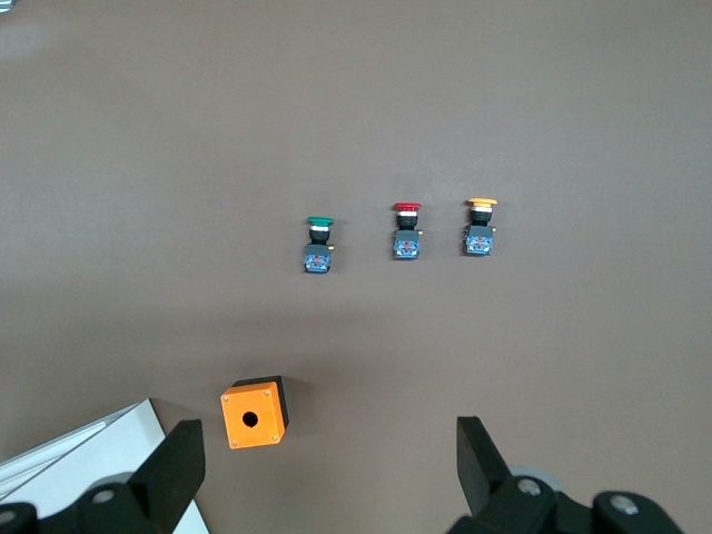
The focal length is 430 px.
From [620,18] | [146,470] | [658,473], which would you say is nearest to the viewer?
[146,470]

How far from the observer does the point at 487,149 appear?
61.2cm

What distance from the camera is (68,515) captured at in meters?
0.103

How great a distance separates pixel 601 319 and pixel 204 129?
2.112ft

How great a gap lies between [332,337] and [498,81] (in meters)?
0.439

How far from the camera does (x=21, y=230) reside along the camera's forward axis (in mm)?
659

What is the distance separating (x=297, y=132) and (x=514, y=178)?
1.046 ft

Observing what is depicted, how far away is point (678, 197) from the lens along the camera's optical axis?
23.67 inches

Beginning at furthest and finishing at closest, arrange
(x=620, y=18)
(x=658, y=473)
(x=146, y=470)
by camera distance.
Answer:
(x=658, y=473), (x=620, y=18), (x=146, y=470)

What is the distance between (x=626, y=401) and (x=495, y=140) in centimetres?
42.6

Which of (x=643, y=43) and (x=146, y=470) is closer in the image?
(x=146, y=470)

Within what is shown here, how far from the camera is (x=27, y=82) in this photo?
2.103 feet

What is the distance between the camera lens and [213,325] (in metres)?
0.653

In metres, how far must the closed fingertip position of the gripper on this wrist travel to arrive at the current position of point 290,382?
0.510

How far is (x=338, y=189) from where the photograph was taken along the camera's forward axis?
62.8 cm

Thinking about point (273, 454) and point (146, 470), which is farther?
point (273, 454)

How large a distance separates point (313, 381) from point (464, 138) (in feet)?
1.377

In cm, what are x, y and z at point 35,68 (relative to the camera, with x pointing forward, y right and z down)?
(63.9, -48.4, -30.0)

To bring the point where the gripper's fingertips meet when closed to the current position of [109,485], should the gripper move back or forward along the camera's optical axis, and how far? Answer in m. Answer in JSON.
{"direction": "back", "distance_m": 0.054}

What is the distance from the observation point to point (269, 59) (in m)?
0.619

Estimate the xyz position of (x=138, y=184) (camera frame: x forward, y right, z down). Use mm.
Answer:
(644, -331, -127)

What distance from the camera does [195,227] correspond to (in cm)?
64.4

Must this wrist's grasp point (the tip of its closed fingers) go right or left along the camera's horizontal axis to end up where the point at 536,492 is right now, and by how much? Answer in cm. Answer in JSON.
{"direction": "right", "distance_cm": 5.3}

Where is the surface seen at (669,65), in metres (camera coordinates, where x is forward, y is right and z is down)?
(0.589, 0.428, -0.281)

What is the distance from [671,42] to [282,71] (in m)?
0.542

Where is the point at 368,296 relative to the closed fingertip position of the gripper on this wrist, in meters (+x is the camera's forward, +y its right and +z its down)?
(0.473, 0.026, -0.019)
